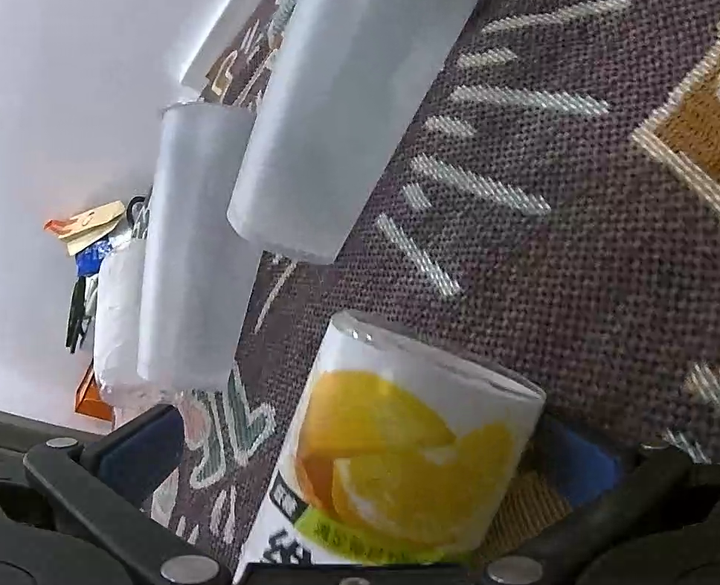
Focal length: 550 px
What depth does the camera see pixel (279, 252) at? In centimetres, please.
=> 24.4 centimetres
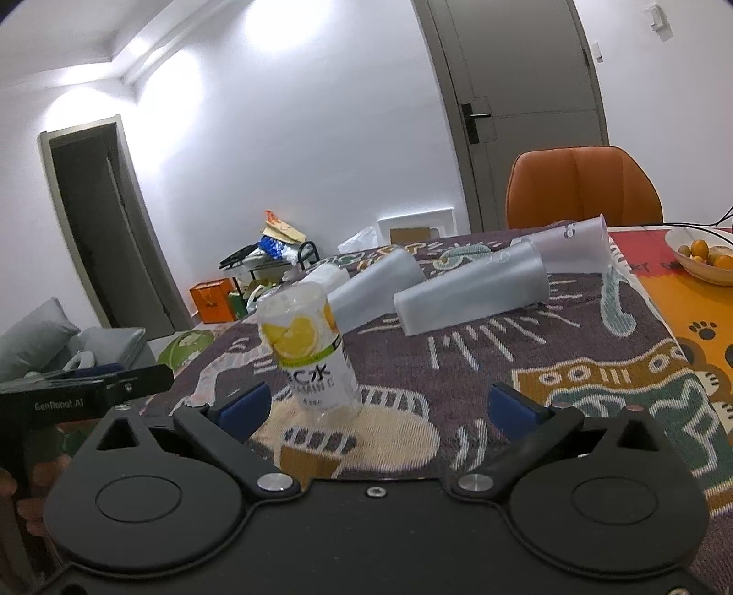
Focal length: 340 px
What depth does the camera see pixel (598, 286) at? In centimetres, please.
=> 39.0 centimetres
